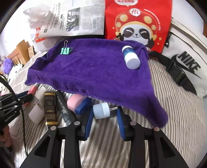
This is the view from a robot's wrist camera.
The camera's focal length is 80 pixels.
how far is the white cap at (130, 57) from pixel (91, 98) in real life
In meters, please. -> Around 0.126 meters.
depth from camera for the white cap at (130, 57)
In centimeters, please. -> Around 16.9 centimeters.
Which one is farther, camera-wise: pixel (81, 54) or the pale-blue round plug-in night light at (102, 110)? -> Pixel (81, 54).
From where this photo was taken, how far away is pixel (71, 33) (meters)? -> Around 0.237 meters.
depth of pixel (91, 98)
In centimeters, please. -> Around 14.6 centimeters.
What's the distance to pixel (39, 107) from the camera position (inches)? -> Around 4.1 inches.
